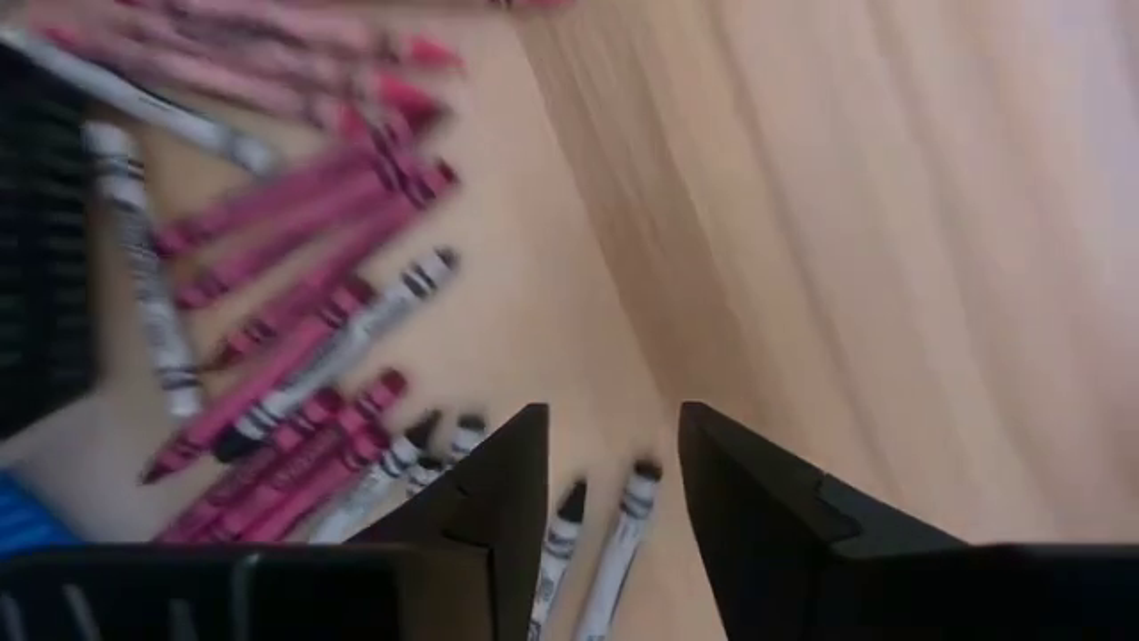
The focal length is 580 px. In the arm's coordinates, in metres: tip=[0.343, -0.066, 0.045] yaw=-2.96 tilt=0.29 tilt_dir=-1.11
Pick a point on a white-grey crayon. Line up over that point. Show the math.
White-grey crayon: at (100, 82)
Going straight down, the gripper lands at: (621, 376)
Gap right in the picture: about -0.142 m
Gap up in the picture: about 0.080 m
Picture right, in the arm's axes = (cos(yaw), sin(yaw)) = (cos(-2.96), sin(-2.96)) = (-0.984, -0.181)
Picture up, in the arm's axes = (-sin(yaw), cos(yaw)) = (0.181, -0.984)
Move = gap right * picture right + gap up * picture up = -0.142 * (-0.984, -0.181) + 0.080 * (0.181, -0.984) = (0.154, -0.053) m
Target = tip + move = (0.343, -0.066) + (0.154, -0.053) = (0.497, -0.119) m
Distance to move = sqrt(0.154^2 + (-0.053)^2) = 0.163 m
Already lined up (within 0.02 m)? 0.163 >= 0.02, so no
